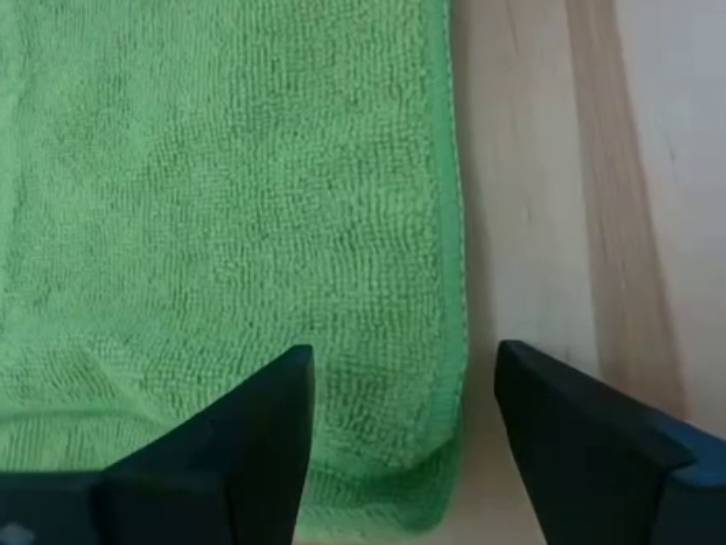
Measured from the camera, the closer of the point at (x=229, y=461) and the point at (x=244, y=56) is the point at (x=229, y=461).
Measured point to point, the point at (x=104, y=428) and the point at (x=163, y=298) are 0.04 m apart.
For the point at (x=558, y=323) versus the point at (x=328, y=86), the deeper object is the point at (x=328, y=86).
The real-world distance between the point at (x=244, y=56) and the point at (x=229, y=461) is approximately 0.12 m.
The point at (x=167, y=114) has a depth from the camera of 0.16 m.
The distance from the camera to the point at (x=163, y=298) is 0.15 m.
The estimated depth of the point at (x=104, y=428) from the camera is 0.16 m.
